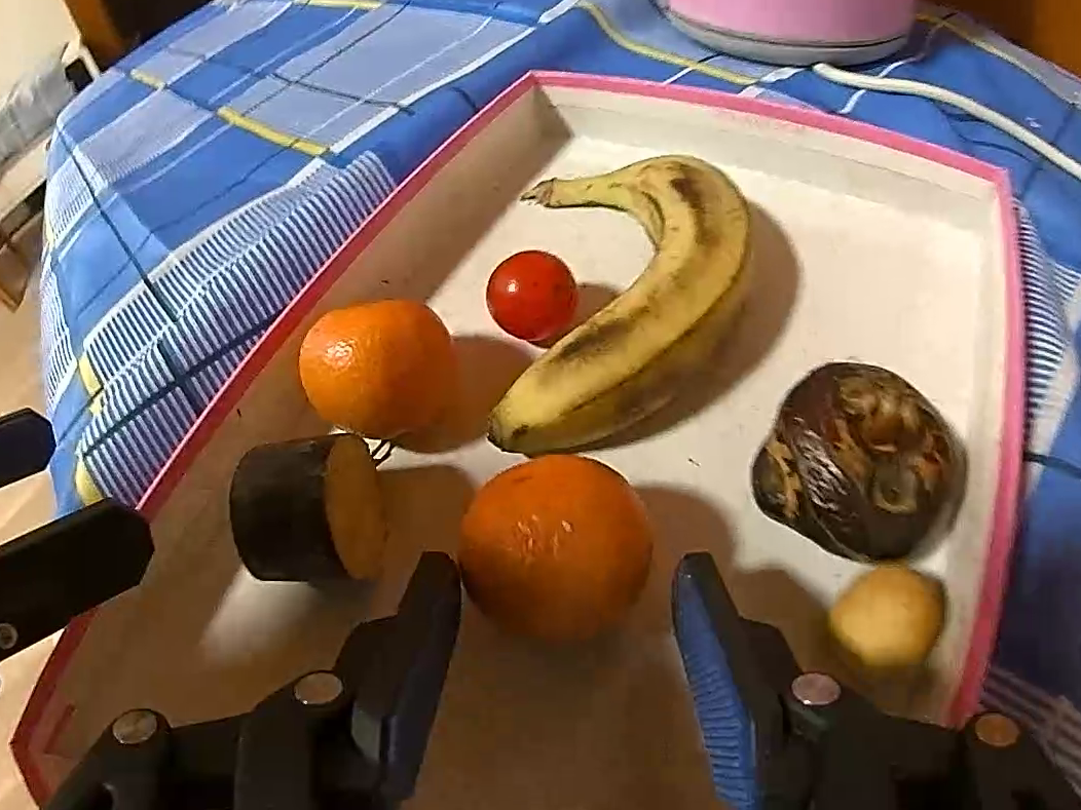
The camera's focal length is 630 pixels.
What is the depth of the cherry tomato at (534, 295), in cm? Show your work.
Physical size ~ 2.6 cm
Edge pixels: (501, 329), (566, 264)
Size in pixels = sqrt((566 - 501)**2 + (329 - 264)**2) = 92 px
Depth = focal length * physical size / size in pixels = 630 * 2.6 / 92 = 17.8 cm
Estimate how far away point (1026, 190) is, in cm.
19.5
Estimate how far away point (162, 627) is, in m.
0.143
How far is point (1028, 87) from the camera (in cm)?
24.1
